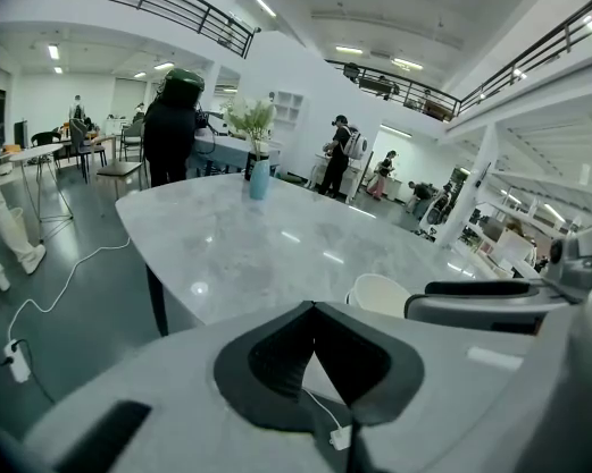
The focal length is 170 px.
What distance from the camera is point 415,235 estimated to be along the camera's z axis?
0.636 m

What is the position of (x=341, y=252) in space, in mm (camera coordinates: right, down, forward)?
(106, 38, 394)

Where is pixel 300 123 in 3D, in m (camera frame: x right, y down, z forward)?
(0.056, -2.484, 3.291)

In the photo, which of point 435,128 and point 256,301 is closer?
point 256,301

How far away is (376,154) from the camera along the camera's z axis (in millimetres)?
4270

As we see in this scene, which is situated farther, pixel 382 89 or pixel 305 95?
pixel 382 89

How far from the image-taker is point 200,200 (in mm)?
430

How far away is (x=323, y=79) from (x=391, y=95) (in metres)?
2.308

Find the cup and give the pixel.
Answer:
(380,295)

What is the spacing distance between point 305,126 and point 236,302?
3.958 meters

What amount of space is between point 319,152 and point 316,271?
3675 millimetres

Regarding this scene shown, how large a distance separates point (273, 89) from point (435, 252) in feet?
14.675

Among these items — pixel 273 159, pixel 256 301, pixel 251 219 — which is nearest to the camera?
pixel 256 301

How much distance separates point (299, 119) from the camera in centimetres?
324.6

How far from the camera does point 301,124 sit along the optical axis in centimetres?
329.6

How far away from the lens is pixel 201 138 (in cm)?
134.2

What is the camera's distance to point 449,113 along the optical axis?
9.612 ft

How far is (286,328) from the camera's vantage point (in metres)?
0.083
